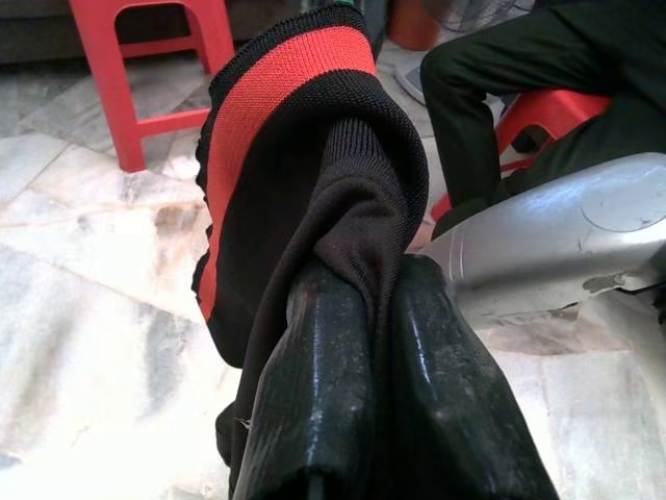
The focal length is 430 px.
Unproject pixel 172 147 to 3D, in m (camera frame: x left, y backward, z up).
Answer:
(0.430, -1.103, 0.272)

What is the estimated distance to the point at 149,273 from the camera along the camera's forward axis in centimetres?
89.7

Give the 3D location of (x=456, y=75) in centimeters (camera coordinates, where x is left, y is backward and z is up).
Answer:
(-21.4, -73.7, 30.9)

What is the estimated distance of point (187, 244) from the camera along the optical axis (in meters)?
0.954

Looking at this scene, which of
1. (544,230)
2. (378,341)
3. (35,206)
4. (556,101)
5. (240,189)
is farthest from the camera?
(35,206)

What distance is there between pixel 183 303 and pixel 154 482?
33.0 centimetres

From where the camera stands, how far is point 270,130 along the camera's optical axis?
10.7 cm

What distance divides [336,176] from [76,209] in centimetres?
105.3

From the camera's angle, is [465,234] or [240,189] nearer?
[240,189]

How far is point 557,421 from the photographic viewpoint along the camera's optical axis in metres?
0.797

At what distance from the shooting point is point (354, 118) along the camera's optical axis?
0.092 m

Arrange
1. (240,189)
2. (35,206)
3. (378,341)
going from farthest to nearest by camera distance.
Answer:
(35,206) > (240,189) > (378,341)

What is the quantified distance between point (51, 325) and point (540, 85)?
1003 millimetres

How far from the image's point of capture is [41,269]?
86.1 cm

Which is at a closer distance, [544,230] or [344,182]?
[344,182]

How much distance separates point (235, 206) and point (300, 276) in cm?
6.3

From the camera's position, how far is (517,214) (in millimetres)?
294

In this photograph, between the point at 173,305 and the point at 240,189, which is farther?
the point at 173,305

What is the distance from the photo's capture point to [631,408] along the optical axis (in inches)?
32.54

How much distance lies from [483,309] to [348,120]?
0.261 m

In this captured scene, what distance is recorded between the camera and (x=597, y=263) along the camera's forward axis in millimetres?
254

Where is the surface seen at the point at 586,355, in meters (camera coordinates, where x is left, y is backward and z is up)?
(-0.525, -0.870, -0.219)

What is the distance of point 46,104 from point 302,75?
1.305 metres
